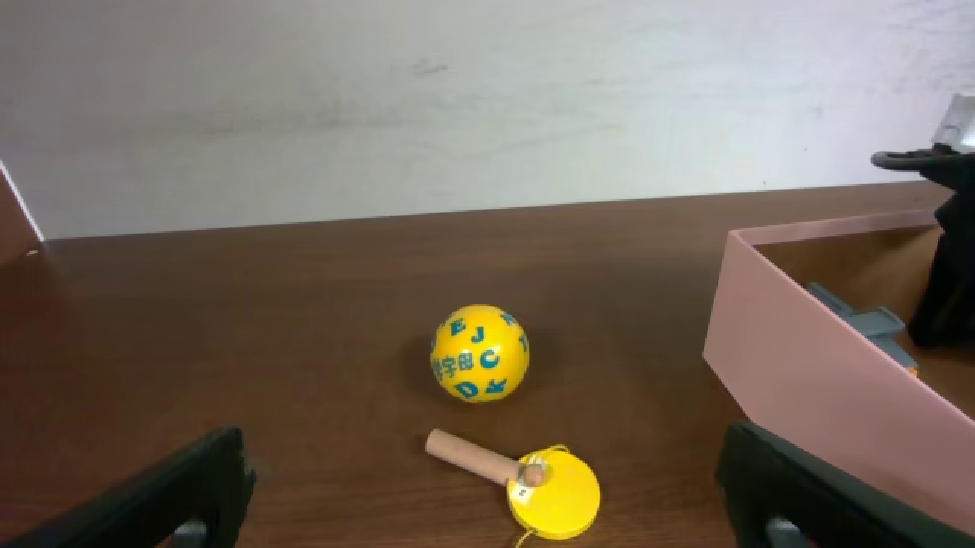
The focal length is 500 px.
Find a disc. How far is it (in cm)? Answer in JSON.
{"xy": [553, 507], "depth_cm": 25.6}
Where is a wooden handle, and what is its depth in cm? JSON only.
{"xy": [448, 448], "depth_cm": 28.7}
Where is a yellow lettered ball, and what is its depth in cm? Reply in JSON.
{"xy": [479, 347], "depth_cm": 32.0}
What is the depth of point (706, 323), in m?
0.402
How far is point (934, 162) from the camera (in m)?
0.288
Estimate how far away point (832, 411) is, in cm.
23.1
